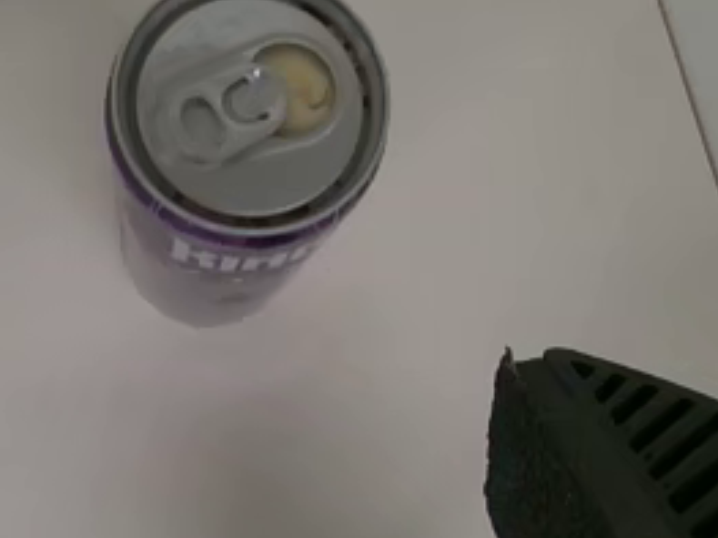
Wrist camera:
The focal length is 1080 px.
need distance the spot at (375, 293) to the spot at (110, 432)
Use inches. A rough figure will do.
4

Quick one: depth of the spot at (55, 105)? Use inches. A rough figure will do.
14

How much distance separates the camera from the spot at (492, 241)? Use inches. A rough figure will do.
15

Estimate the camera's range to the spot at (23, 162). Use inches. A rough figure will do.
14

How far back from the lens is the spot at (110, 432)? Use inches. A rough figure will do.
13

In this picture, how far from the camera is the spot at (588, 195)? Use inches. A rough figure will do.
15

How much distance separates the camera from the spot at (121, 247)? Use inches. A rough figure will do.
14

